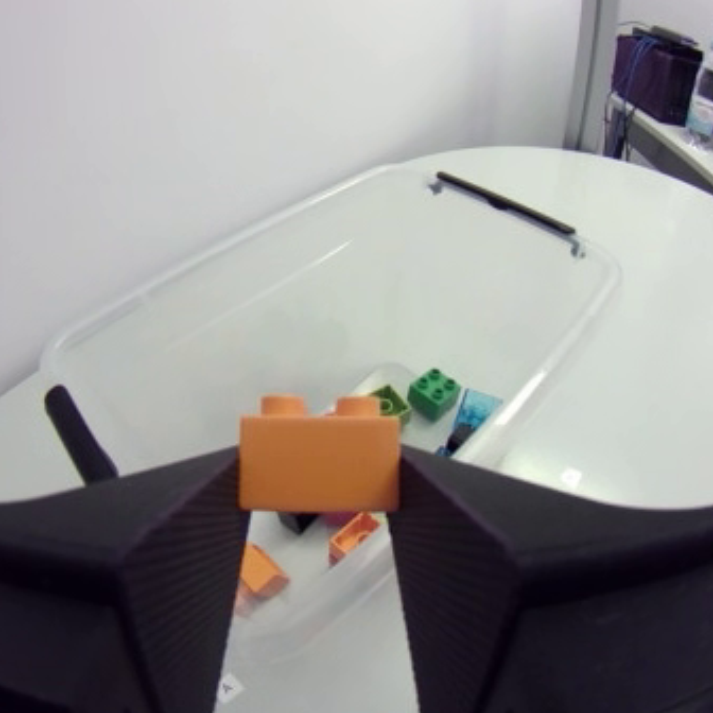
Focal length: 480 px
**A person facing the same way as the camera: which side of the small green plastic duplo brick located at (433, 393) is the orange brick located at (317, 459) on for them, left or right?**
left

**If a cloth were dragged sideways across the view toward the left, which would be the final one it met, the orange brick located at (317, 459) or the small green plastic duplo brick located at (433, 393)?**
the orange brick

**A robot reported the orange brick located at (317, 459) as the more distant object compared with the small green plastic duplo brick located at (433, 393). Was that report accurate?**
no

